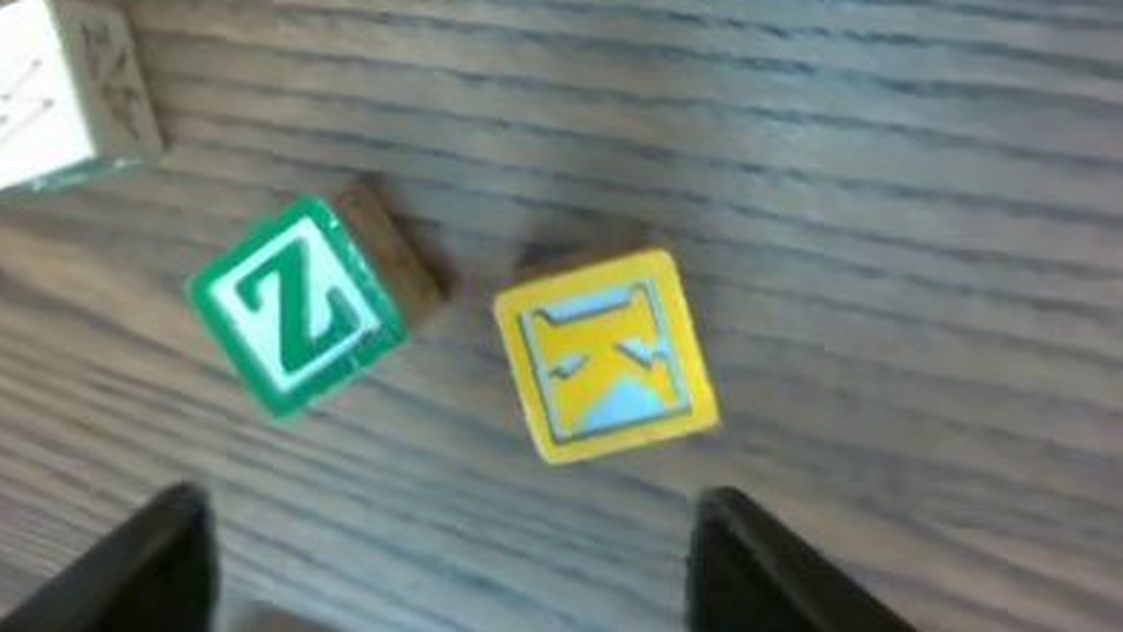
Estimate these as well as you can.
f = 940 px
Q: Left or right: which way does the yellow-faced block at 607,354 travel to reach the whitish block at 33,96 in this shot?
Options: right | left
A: left
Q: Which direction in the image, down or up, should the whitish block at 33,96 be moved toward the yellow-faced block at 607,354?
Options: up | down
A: down
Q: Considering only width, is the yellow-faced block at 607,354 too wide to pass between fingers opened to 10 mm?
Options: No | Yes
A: Yes
